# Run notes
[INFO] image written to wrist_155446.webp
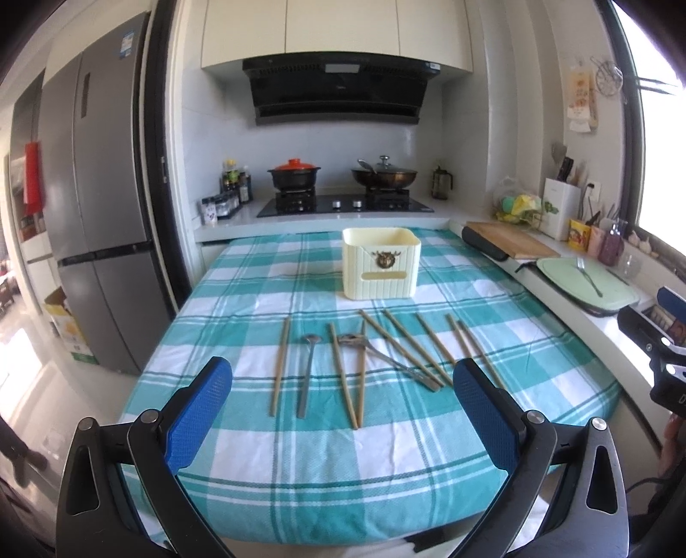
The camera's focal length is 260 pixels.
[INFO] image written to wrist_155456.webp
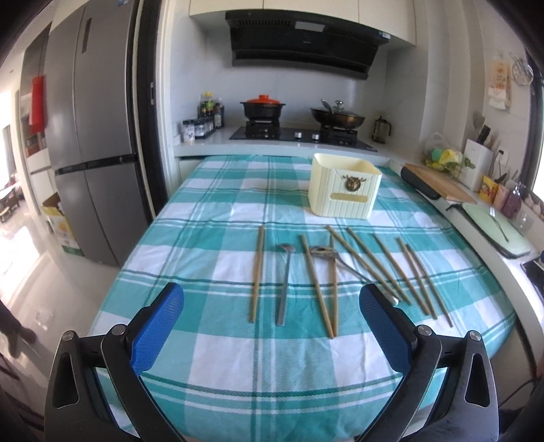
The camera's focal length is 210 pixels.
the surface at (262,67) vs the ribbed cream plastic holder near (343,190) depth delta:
24.8 inches.
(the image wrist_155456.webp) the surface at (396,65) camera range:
35.0 inches.
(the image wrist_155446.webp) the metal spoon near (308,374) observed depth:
14.8 inches.
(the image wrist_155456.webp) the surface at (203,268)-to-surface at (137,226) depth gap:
25.9 inches.
